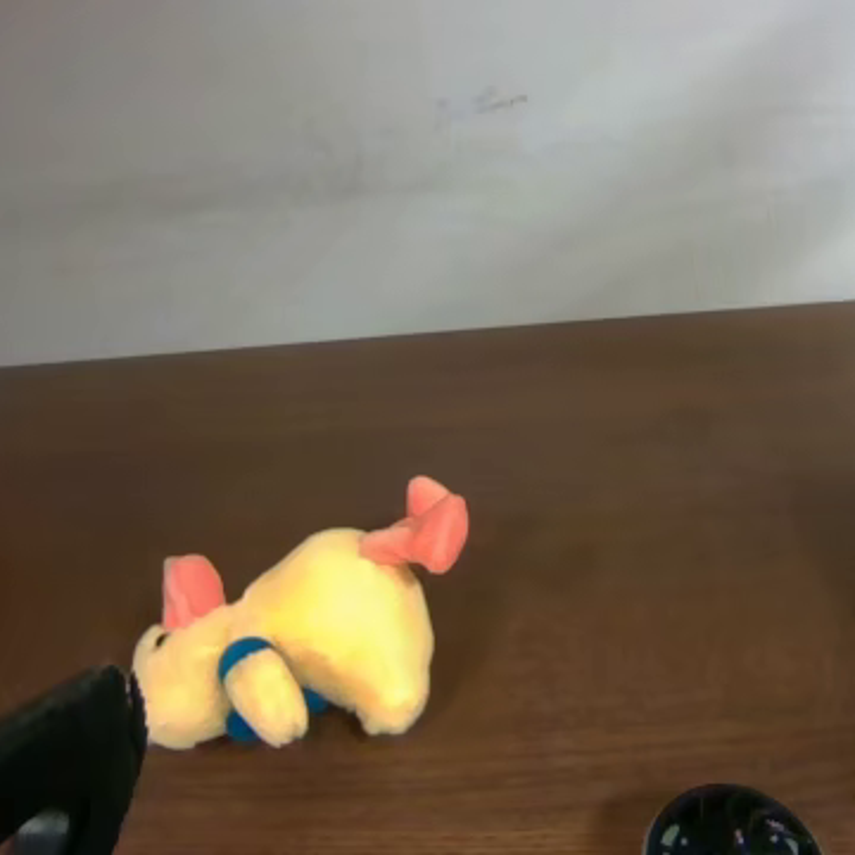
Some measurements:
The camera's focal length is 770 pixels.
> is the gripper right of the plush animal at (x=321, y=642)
yep
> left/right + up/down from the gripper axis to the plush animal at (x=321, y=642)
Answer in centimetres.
left: 7.0 centimetres, down: 12.6 centimetres
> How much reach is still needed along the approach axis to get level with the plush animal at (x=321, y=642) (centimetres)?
~15.2 centimetres
